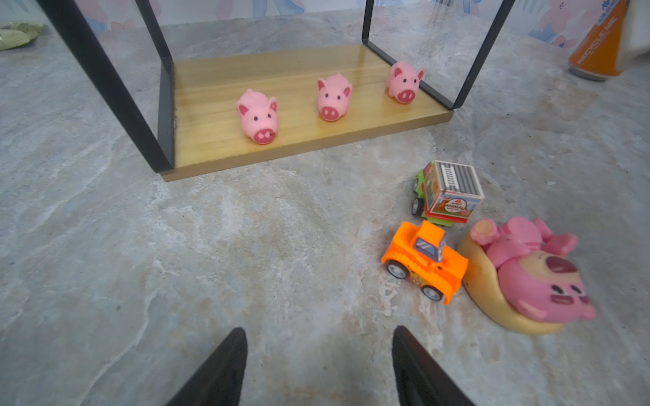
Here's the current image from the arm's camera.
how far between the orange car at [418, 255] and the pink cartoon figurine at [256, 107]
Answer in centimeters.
15.8 centimeters
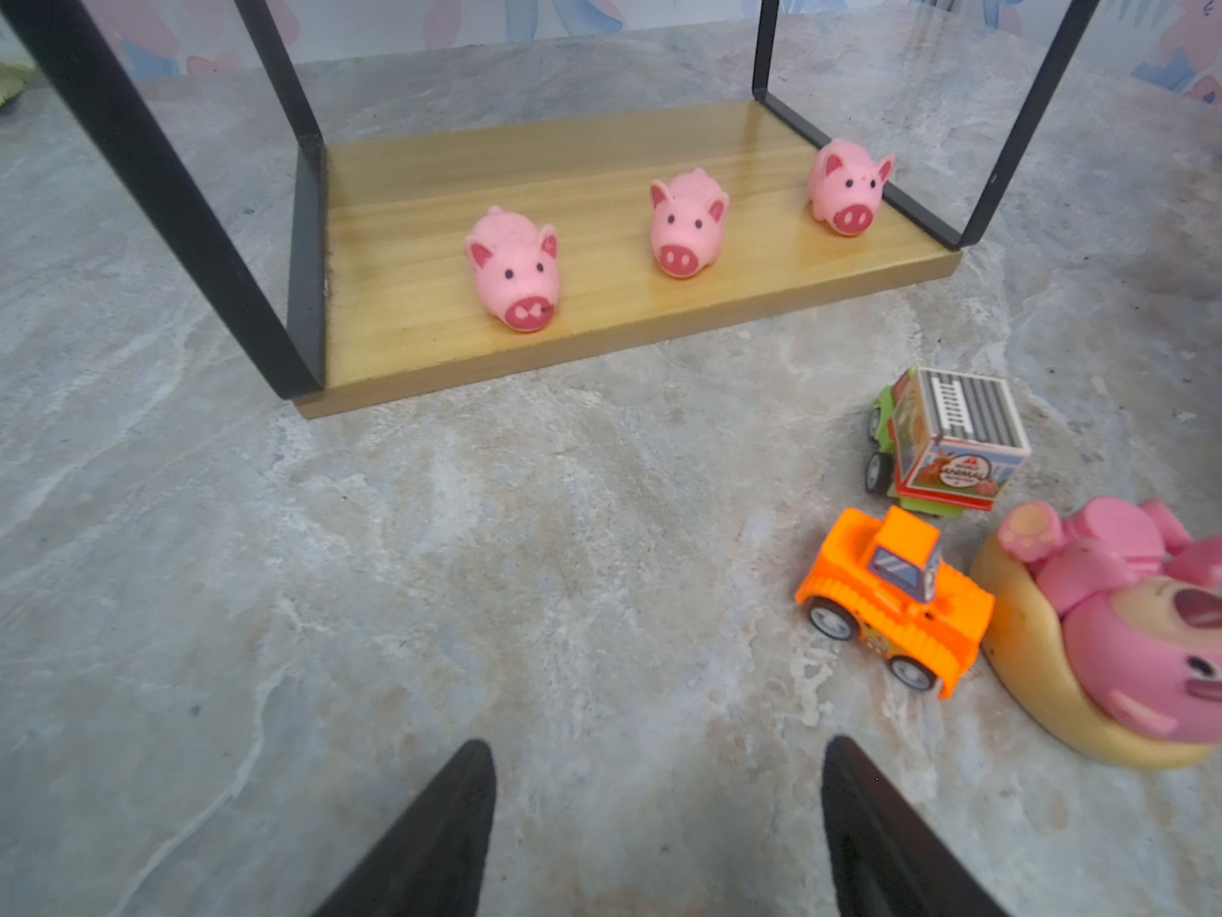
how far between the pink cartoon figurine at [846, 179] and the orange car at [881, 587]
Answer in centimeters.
18.8 centimeters
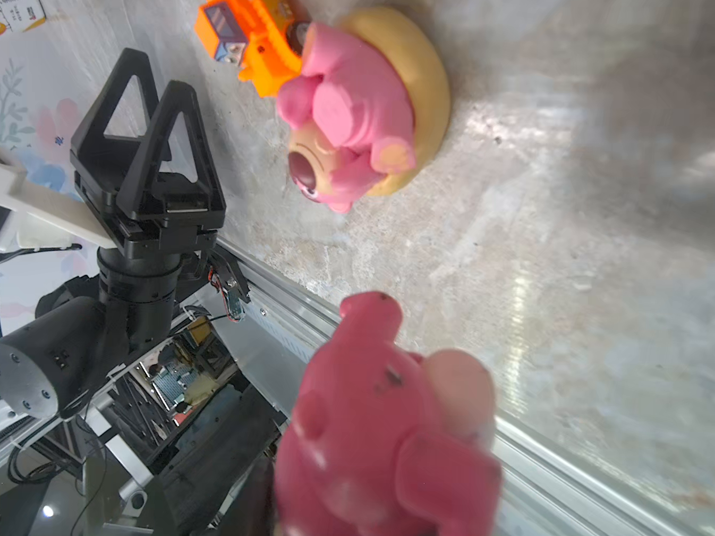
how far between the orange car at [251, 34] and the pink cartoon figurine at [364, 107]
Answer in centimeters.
6.0 centimeters
